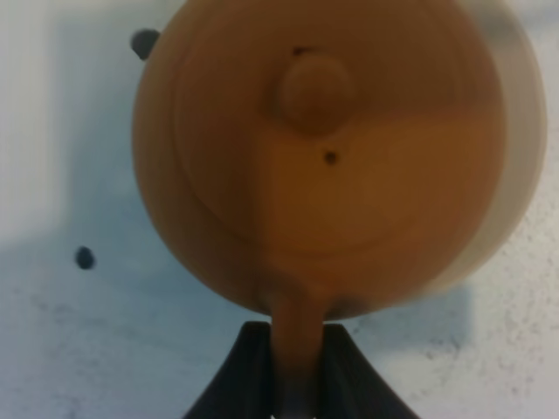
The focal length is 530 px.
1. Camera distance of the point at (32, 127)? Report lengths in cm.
18.0
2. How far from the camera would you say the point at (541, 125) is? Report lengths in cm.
15.0
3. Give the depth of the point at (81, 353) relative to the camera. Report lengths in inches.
7.2
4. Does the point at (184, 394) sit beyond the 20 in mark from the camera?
No.
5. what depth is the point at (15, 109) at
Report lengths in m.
0.181
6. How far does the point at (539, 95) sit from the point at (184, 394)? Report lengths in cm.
14.1
